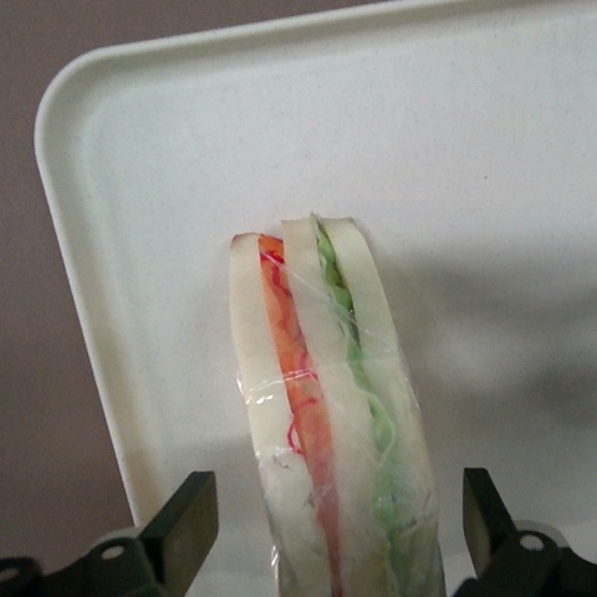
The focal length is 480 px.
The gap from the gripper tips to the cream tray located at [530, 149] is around 12.9 centimeters.
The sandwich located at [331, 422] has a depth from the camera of 12.9 centimeters.
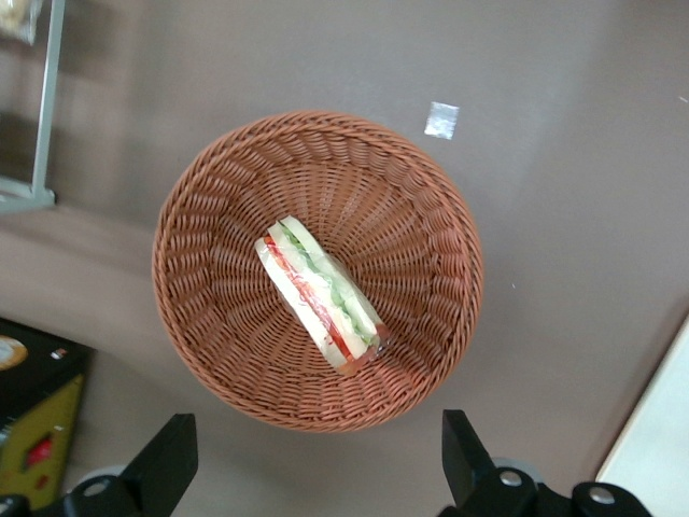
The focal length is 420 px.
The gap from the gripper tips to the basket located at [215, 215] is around 28.0 centimeters.
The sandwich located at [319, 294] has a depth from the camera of 33.5 centimeters.
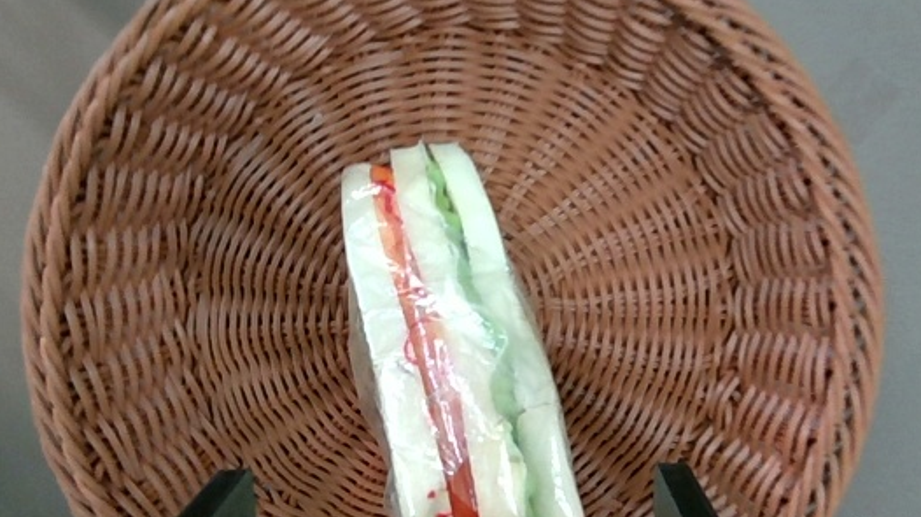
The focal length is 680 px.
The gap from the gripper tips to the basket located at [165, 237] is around 16.7 centimeters.
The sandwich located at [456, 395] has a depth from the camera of 18.9 centimeters.
